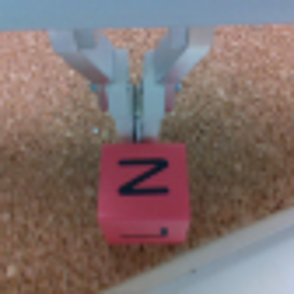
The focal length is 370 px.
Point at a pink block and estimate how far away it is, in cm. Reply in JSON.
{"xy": [141, 197], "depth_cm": 13.7}
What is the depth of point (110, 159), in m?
0.15
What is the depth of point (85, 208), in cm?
17.5
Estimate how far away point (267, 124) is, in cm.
19.9
